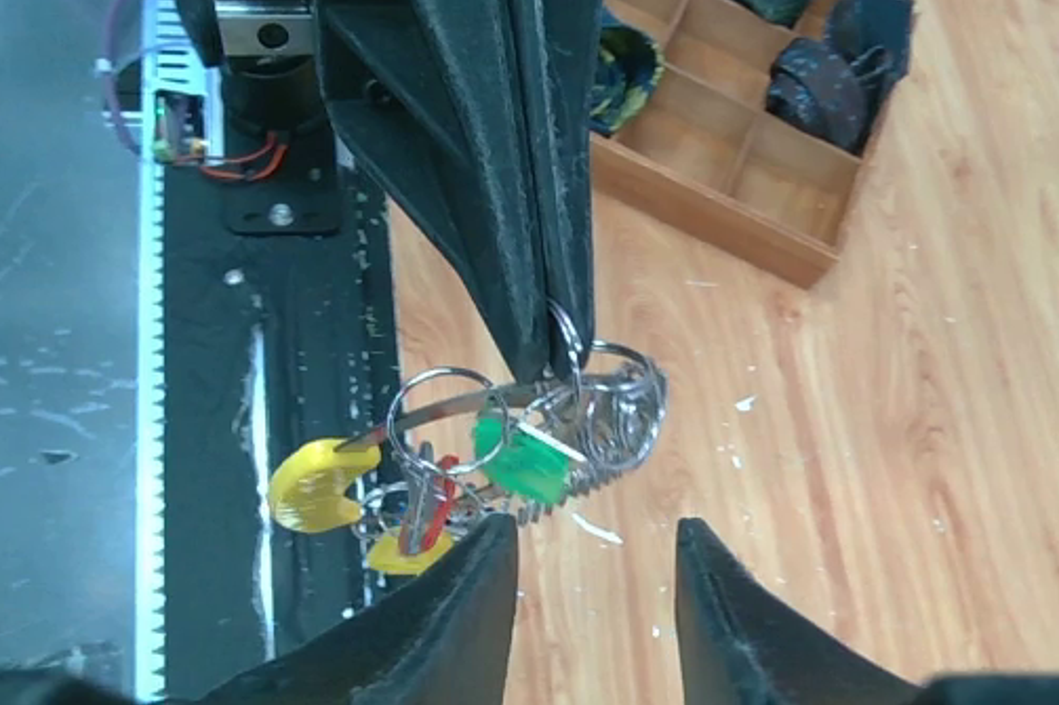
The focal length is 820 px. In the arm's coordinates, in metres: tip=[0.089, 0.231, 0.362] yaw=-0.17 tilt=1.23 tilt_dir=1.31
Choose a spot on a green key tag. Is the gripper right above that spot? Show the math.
Green key tag: at (531, 468)
Spot straight below the gripper: (465, 666)
Error right in the picture ≈ -0.011 m (measured in the arm's xy plane; from this camera angle, the point appears right of the landing spot)
Error up in the picture ≈ 0.012 m
Picture right, in the arm's axes = (cos(yaw), sin(yaw)) = (cos(-0.17), sin(-0.17)) = (0.986, -0.169)
Picture up, in the arm's axes = (-sin(yaw), cos(yaw)) = (0.169, 0.986)
Move = error right × picture right + error up × picture up = -0.011 × (0.986, -0.169) + 0.012 × (0.169, 0.986) = (-0.009, 0.014) m
Target = tip + move = (0.089, 0.231) + (-0.009, 0.014) = (0.080, 0.245) m
Length of the move = √((-0.009)² + 0.014²) = 0.017 m
Lined up (within 0.02 m)? 0.017 < 0.02, so yes
